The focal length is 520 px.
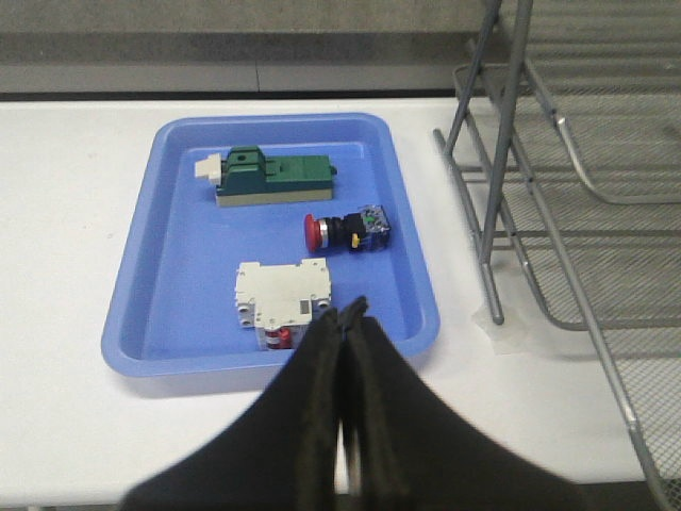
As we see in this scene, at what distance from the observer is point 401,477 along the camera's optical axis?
0.199ft

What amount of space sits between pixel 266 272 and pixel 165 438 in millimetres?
142

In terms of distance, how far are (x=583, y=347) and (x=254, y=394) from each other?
27.0 cm

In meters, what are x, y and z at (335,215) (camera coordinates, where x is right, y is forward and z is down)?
(-0.006, 0.531, -0.017)

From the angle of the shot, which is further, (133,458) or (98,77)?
(98,77)

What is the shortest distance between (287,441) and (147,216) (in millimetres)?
457

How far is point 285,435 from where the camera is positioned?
7.1cm

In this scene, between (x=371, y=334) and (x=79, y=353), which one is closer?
(x=371, y=334)

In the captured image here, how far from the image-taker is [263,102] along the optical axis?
67.9 cm

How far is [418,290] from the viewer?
0.43 metres

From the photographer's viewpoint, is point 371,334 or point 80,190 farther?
point 80,190

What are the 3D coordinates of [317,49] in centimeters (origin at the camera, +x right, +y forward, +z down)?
(-2.9, 63.5, -22.1)

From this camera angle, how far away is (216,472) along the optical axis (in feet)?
0.21

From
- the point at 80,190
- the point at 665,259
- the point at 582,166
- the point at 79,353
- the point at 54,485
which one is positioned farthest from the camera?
the point at 80,190

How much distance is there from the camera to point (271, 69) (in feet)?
2.15

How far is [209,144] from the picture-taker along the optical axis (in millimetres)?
599

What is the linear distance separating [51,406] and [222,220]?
8.50 inches

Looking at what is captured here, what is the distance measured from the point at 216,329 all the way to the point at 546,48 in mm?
372

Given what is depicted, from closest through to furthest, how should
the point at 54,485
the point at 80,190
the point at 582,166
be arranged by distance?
the point at 582,166 < the point at 54,485 < the point at 80,190

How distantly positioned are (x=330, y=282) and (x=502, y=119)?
18.4cm

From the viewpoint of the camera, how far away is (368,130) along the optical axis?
602mm

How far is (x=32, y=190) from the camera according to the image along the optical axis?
55.7 centimetres

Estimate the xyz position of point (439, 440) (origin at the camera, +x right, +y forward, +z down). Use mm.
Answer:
(13, 69, 27)
